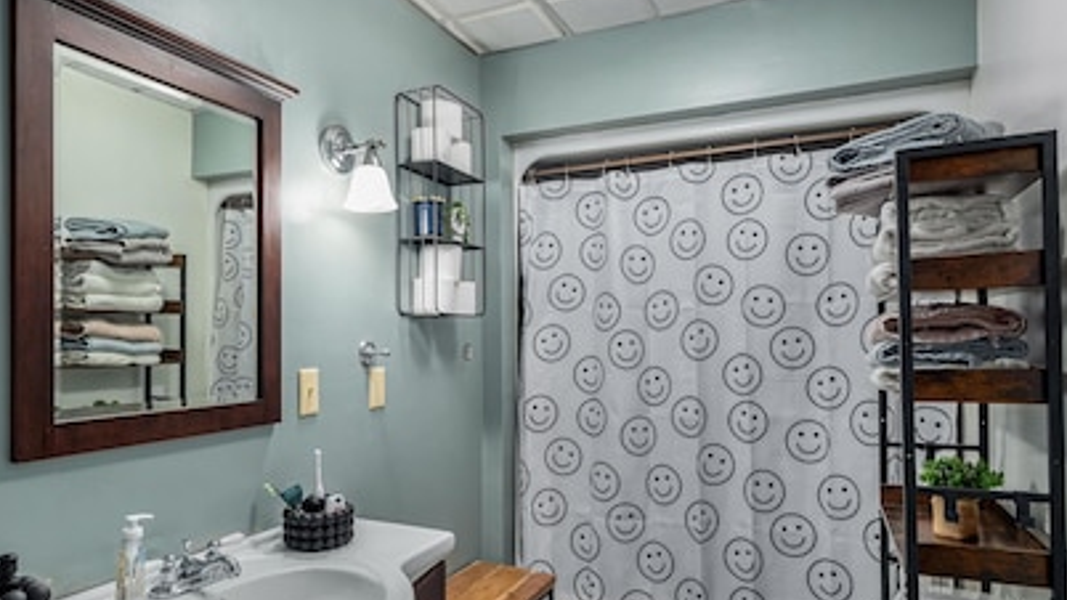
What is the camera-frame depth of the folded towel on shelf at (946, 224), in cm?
144.4
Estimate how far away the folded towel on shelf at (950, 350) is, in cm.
136.0
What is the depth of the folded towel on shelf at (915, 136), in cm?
152.3
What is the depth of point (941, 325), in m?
1.366
